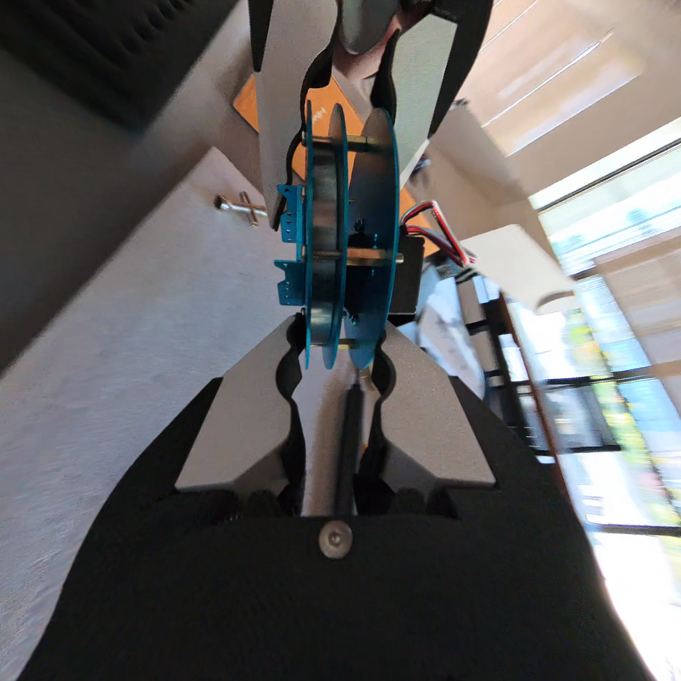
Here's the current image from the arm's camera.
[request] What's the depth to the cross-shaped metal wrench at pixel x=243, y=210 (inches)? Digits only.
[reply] 8.6
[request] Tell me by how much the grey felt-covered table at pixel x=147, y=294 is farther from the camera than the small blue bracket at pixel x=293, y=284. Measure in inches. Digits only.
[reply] 1.4
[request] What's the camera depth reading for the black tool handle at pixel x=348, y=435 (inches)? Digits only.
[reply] 8.9
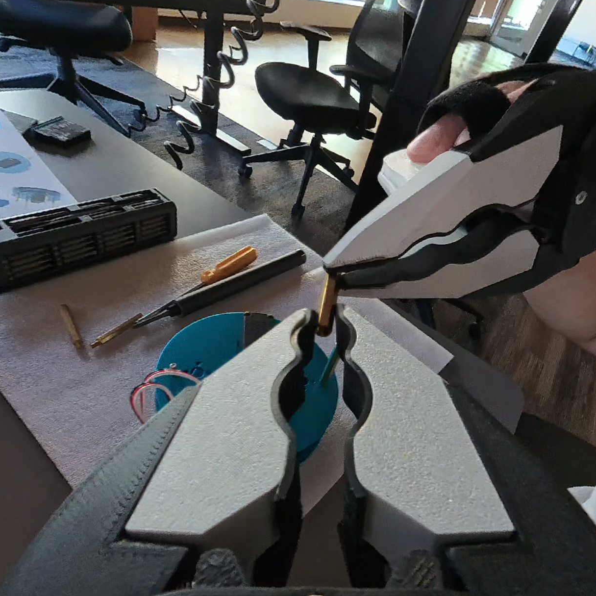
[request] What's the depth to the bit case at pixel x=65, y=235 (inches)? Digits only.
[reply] 13.8
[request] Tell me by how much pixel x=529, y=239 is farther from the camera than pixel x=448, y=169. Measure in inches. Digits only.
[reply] 1.1
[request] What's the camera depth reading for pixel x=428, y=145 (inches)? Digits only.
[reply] 6.9
